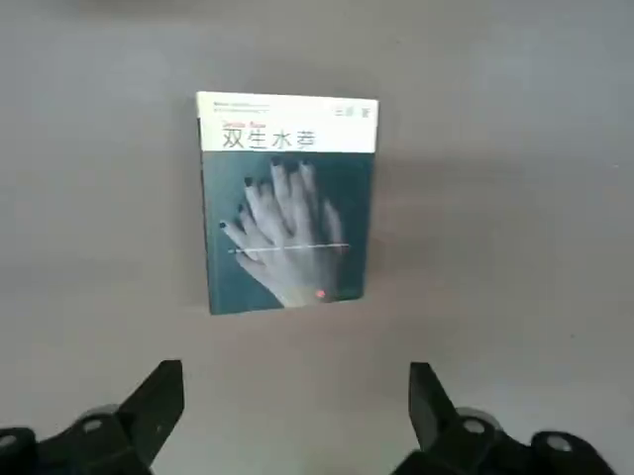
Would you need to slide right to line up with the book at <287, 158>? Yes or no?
No

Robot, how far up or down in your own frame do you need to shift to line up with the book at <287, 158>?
You need 103 millimeters up.

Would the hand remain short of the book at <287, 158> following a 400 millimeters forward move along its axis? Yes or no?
No

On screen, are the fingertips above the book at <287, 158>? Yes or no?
No.

